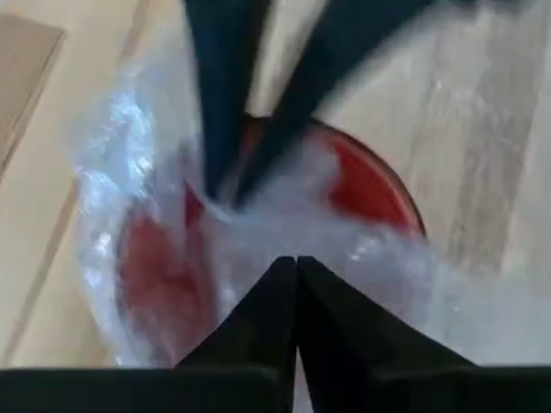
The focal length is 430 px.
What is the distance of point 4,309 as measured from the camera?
0.684ft

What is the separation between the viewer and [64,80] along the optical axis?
237 millimetres

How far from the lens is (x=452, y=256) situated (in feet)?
0.734

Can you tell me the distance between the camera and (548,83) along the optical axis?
24.3cm

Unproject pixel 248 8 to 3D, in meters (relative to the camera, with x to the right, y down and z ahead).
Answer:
(-0.005, -0.037, 0.081)

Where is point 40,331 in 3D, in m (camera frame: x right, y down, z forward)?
(-0.115, 0.061, 0.207)

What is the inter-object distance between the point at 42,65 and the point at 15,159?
56 mm

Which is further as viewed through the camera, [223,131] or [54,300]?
[54,300]

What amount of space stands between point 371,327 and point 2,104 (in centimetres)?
24.6

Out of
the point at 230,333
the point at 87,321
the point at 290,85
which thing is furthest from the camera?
the point at 87,321

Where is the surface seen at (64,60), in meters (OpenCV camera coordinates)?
(-0.120, -0.083, 0.240)

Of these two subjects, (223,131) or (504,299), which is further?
(504,299)

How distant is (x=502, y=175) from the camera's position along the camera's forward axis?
233mm

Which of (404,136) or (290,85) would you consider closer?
(290,85)

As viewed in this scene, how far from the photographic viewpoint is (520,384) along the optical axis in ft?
0.115

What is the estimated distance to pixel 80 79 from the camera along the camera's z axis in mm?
238

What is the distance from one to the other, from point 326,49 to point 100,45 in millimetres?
203

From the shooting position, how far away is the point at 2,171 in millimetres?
225

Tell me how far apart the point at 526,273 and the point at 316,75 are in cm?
19.0

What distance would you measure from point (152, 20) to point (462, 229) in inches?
8.12

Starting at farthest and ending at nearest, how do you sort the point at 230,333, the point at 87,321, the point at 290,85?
1. the point at 87,321
2. the point at 290,85
3. the point at 230,333

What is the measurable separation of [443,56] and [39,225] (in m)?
0.237

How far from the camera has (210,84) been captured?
0.091 metres
